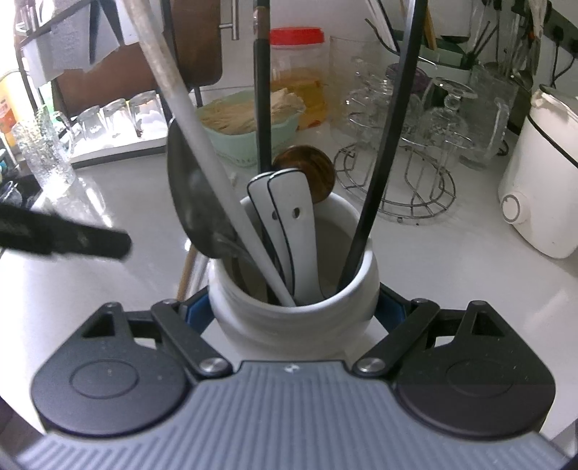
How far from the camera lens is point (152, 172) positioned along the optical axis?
36.4 centimetres

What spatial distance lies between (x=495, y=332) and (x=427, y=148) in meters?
0.340

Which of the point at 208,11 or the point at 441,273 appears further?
the point at 208,11

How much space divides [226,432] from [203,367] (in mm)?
21

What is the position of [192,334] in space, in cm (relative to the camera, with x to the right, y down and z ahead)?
(-2.9, 3.2, 6.8)

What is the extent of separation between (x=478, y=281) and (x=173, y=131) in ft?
0.954

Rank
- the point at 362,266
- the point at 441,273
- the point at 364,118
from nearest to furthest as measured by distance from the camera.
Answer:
the point at 362,266 → the point at 441,273 → the point at 364,118

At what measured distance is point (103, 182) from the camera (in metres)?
0.357

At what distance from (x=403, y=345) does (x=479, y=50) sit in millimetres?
517

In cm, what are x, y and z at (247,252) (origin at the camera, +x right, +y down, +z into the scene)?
(-1.6, 1.0, 9.1)

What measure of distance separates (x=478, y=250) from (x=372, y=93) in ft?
0.722

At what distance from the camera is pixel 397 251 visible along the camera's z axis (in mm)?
258

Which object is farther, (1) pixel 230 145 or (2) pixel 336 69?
(2) pixel 336 69

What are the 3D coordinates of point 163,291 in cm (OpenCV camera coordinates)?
(-12.5, 6.6, 23.1)

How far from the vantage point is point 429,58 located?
12.90 inches

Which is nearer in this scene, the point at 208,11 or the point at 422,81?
the point at 422,81

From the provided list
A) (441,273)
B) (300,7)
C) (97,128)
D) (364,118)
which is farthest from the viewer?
(97,128)

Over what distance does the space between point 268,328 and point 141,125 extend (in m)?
0.466

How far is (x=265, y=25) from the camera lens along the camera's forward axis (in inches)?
3.61

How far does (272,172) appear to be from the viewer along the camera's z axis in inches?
3.94

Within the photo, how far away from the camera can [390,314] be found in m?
0.104

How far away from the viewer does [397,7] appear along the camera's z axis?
0.333 m

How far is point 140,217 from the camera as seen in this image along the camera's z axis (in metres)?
0.300
